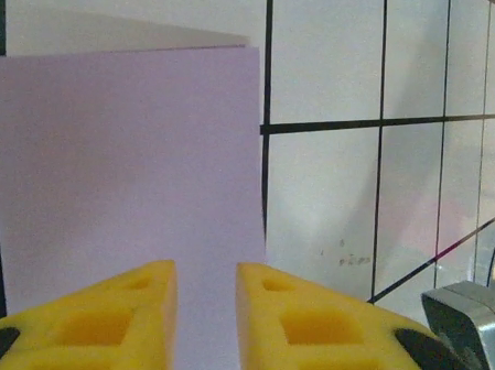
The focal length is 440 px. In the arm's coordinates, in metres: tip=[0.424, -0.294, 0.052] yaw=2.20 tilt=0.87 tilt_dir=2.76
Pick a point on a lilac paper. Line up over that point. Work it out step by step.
Lilac paper: pixel (124, 153)
Going straight down, the gripper lands at: (103, 241)
Error right in the image ~ 0.007 m
Error up in the image ~ 0.025 m
Image right, in the arm's axes = (cos(yaw), sin(yaw)) = (cos(2.20), sin(2.20)) = (-0.589, 0.808)
Image up, in the arm's axes = (-sin(yaw), cos(yaw)) = (-0.808, -0.589)
Move = error right * image right + error up * image up = 0.007 * (-0.589, 0.808) + 0.025 * (-0.808, -0.589) = (-0.024, -0.009) m
Target = tip + move = (0.424, -0.294) + (-0.024, -0.009) = (0.400, -0.303) m
Distance to move = sqrt((-0.024)**2 + (-0.009)**2) = 0.026 m
Lined up before moving (within 0.02 m)? 0.026 >= 0.02, so no
